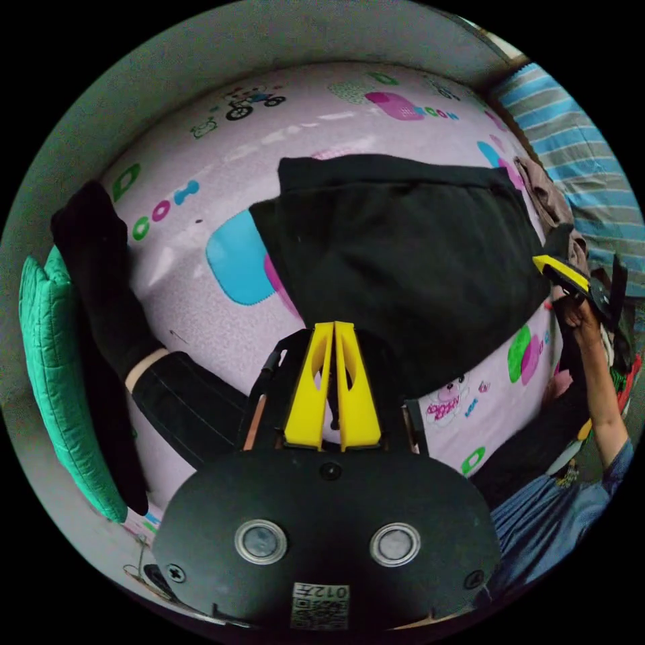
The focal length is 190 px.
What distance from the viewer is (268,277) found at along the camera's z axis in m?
0.250

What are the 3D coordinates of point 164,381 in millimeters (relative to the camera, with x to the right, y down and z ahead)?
(-192, 65, 172)

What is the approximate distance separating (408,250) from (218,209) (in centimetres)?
28.3

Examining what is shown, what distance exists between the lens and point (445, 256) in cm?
21.4

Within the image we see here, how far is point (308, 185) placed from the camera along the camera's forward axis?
0.186 metres

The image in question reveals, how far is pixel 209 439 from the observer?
16.9 centimetres

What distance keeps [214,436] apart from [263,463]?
0.184 meters

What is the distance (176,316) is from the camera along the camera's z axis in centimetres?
24.0

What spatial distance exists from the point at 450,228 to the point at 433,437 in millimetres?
381

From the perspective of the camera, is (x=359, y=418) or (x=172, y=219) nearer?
(x=359, y=418)

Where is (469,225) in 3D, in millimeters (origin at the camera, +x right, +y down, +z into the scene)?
(220, -156, 211)

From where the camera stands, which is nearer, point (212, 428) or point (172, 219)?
point (212, 428)

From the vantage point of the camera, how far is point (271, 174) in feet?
0.763

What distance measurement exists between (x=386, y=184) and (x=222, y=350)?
32.1 centimetres

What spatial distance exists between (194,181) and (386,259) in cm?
34.3

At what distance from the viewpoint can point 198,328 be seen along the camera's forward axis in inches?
9.68

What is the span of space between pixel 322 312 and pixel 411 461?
18.7 centimetres

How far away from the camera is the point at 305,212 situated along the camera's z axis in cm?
19.5

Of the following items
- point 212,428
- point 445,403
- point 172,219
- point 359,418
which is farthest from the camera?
point 445,403

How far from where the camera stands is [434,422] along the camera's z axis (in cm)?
30.7

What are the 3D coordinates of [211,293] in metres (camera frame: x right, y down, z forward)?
(-0.164, -0.050, 0.243)

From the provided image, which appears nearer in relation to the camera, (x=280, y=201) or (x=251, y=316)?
(x=280, y=201)

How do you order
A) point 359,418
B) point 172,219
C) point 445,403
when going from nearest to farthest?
1. point 359,418
2. point 172,219
3. point 445,403
